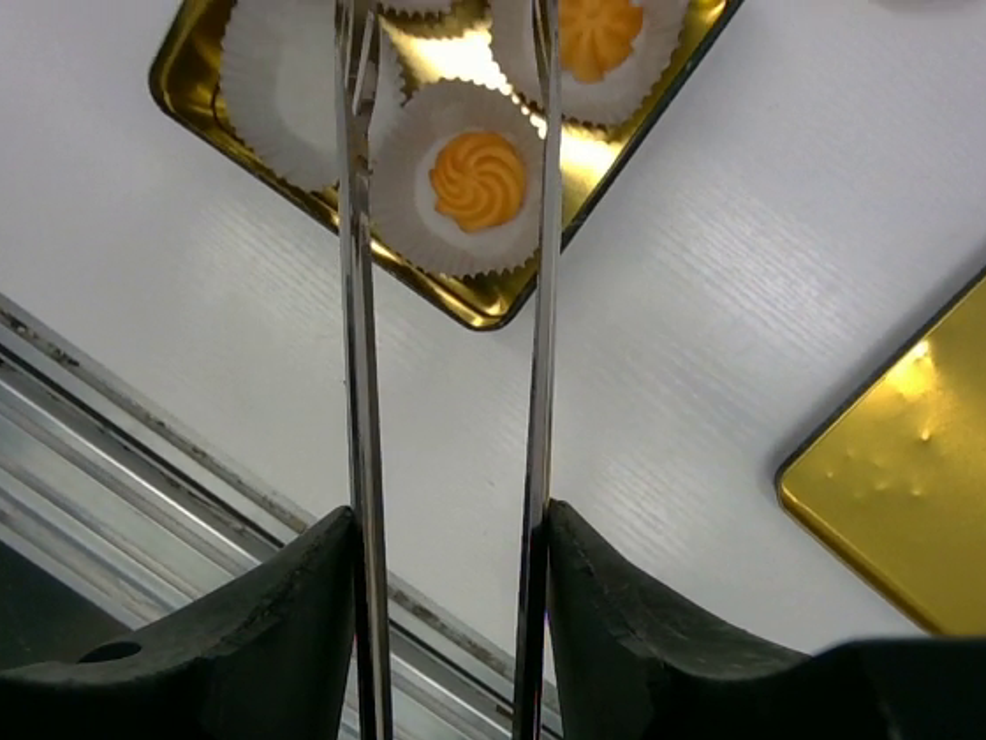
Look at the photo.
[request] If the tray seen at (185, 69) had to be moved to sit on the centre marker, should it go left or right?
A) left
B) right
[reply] B)
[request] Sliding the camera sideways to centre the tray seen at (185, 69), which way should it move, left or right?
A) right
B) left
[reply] B)
